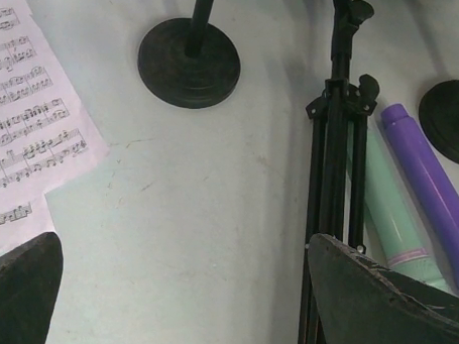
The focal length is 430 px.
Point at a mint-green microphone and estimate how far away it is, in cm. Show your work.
Location: (409, 260)
Opposite edges: (375, 226), (409, 211)
Apparent span = √((409 - 375)² + (226 - 211)²) = 37 px
Physical span ≈ 3.5 cm
Distance = focal length · physical span / apparent span = 430 · 3.5 / 37 = 40.7 cm
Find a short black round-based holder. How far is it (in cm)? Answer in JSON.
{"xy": [189, 62], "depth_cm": 45.5}
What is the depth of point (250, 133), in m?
0.458
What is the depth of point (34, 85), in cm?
43.7
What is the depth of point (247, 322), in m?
0.383
